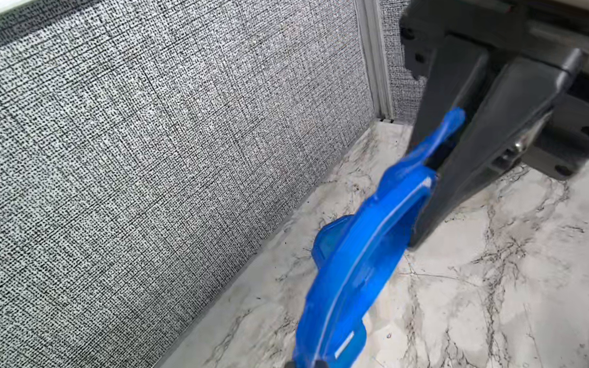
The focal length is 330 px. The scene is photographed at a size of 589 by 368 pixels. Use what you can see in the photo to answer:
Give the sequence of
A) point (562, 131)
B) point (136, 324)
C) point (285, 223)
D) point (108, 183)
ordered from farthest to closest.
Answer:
point (285, 223), point (136, 324), point (108, 183), point (562, 131)

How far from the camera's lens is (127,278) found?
485 mm

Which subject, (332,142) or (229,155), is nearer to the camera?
(229,155)

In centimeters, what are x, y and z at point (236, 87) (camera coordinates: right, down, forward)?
(-9.7, -15.1, 55.2)

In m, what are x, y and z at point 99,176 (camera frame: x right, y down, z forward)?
(-0.255, -0.008, 0.432)

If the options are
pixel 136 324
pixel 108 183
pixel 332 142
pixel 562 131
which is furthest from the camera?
pixel 332 142

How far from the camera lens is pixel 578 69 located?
0.386ft

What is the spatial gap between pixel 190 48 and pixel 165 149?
143mm

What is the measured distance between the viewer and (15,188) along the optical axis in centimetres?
37.6

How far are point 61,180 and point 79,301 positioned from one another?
15.9cm

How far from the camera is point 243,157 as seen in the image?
0.591 metres

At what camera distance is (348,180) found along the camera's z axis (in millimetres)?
672

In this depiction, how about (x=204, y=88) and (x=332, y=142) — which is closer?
(x=204, y=88)

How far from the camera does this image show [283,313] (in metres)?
0.496

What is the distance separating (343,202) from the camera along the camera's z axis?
0.630 meters

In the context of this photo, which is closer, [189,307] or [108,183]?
[108,183]

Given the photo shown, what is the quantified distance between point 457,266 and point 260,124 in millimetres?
389

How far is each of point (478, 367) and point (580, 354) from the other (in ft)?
0.349

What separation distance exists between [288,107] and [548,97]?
0.549m

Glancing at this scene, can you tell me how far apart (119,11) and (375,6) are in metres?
0.513

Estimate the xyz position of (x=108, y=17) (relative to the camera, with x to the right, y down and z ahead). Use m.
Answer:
(-0.222, -0.186, 0.398)

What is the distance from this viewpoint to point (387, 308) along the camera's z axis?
45.4 cm

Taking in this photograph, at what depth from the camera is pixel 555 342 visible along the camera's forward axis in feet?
1.206
